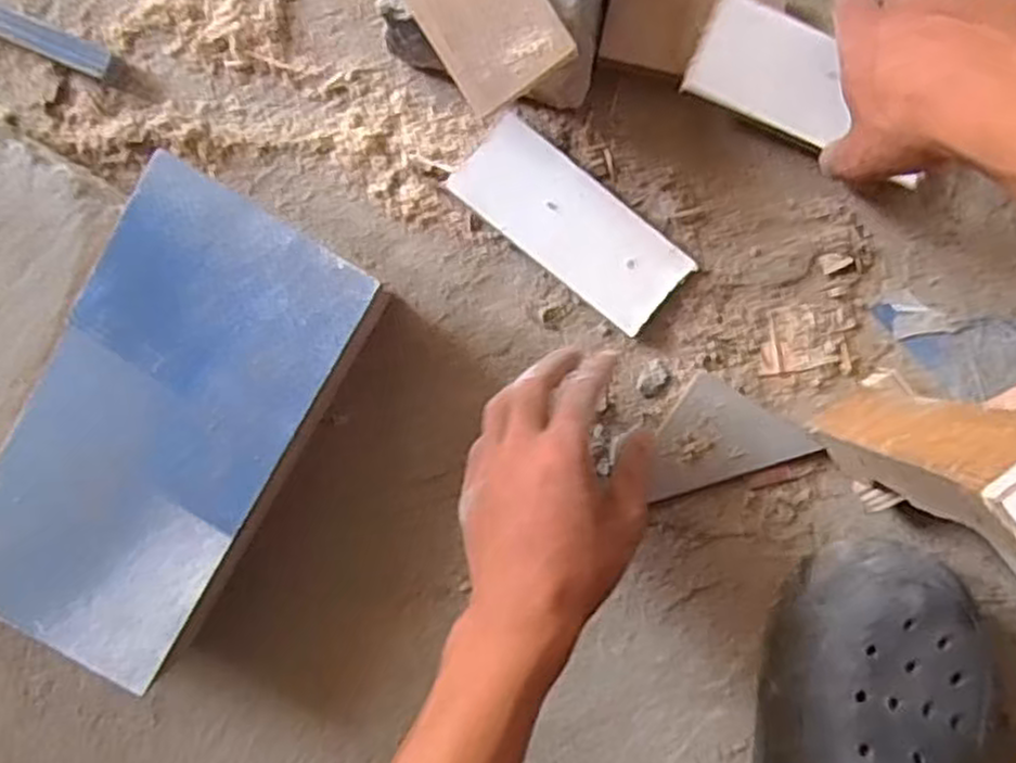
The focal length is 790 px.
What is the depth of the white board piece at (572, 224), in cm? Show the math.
Opposite edges: (475, 149), (663, 302)
Actual size ≈ 14.4 cm
Size in pixels = √((663 − 475)² + (302 − 149)²) = 242 px
Distance = focal length × actual size / size in pixels = 790 × 14.4 / 242 = 47.0 cm
